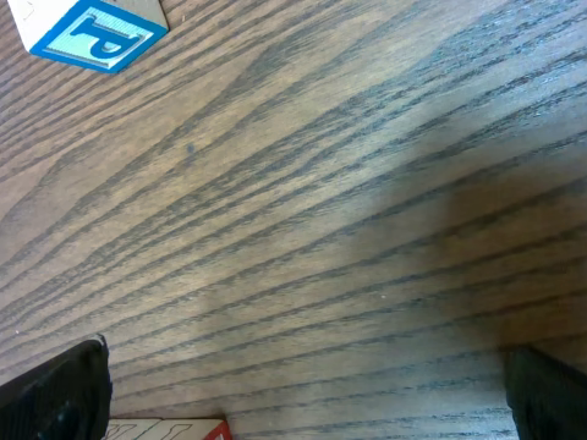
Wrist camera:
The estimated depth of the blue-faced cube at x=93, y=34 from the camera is 0.116 metres.
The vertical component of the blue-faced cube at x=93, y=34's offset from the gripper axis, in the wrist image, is 0.072 metres up.
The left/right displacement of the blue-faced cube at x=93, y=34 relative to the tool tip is 0.067 metres left.
